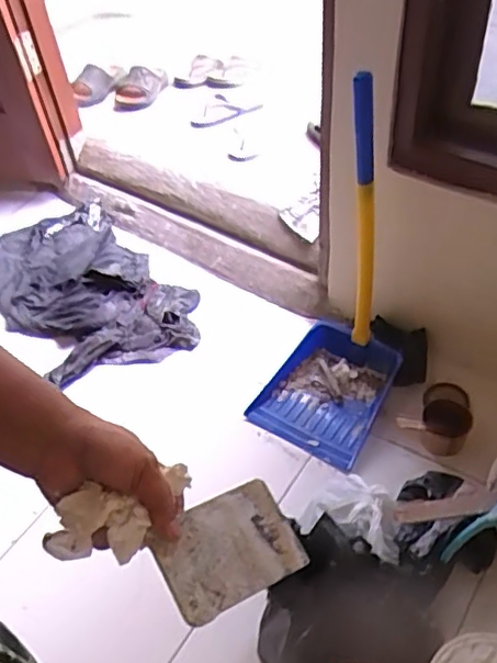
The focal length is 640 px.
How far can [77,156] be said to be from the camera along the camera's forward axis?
1.793 m

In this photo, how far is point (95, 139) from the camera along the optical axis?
5.731 feet

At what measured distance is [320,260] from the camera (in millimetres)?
1436

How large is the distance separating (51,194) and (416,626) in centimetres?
144.0

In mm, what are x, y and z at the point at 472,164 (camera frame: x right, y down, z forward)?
(371, -271, 1087)

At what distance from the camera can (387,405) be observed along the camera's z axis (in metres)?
1.338

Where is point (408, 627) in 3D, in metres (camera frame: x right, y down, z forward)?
(0.260, 0.480, 0.979)

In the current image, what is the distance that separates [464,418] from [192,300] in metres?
0.685

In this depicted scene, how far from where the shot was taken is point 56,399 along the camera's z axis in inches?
17.13

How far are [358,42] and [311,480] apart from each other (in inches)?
29.99

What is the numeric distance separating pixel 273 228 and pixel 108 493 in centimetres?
114.5

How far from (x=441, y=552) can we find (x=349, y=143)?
67.4cm

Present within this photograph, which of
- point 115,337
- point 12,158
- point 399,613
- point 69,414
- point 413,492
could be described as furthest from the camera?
point 12,158

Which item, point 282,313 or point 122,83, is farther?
point 122,83

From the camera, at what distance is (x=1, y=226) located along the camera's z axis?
195.9 cm

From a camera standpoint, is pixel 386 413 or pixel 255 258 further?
pixel 255 258

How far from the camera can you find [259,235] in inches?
60.79

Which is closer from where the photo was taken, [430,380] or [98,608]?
[98,608]

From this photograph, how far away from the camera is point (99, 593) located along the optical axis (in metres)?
1.161

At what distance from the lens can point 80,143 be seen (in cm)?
177.5

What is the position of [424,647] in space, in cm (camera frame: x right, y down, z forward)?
(28.1, 50.4, 95.8)

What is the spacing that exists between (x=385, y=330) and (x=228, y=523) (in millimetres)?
958

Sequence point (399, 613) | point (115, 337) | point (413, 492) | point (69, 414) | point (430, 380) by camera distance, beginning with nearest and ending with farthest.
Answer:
point (69, 414) → point (399, 613) → point (413, 492) → point (430, 380) → point (115, 337)
